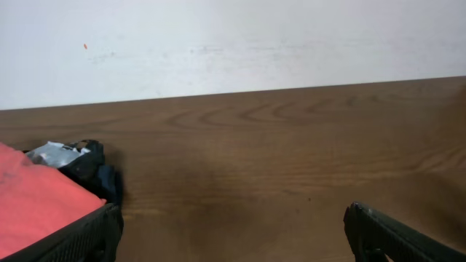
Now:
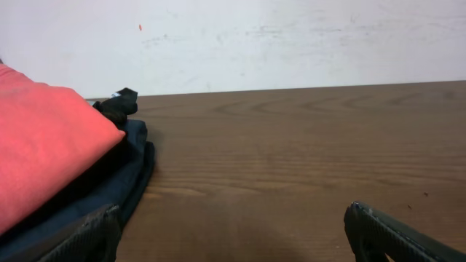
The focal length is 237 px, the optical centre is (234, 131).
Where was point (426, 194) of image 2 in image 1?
[310, 200]
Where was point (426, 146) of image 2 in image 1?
[321, 157]
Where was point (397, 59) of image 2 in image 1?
[318, 69]
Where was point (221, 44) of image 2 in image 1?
[168, 60]
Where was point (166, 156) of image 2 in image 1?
[131, 178]
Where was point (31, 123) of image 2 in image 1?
[36, 211]
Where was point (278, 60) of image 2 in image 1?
[221, 72]
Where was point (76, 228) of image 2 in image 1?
on the gripper
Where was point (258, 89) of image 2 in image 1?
[205, 94]
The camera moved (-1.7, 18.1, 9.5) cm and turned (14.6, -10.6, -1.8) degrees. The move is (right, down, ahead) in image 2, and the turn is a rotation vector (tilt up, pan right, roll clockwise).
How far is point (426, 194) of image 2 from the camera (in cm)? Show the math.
Same point in image 1: (310, 200)
Lens distortion: small
Without the rotation = (310, 200) rotated by (-14.6, 10.6, 1.8) degrees = (372, 287)
Shift in y = 287 - 194 = 93 px
Pixels from centre = 287 - 131 = 156 px
Depth = (focal length × move down - pixels from centre × move ahead) / shift = (237 × 18.1 - 156 × 9.5) / 93 = (4289.7 - 1482) / 93 = 2807.7 / 93 = 30.2 cm
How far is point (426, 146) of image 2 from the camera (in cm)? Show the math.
Same point in image 1: (321, 157)
Lens distortion: small
Without the rotation = (321, 157) rotated by (-14.6, 10.6, 1.8) degrees = (382, 231)
Shift in y = 231 - 146 = 85 px
Pixels from centre = 231 - 131 = 100 px
Depth = (focal length × move down - pixels from centre × move ahead) / shift = (237 × 18.1 - 100 × 9.5) / 85 = (4289.7 - 950) / 85 = 3339.7 / 85 = 39.3 cm
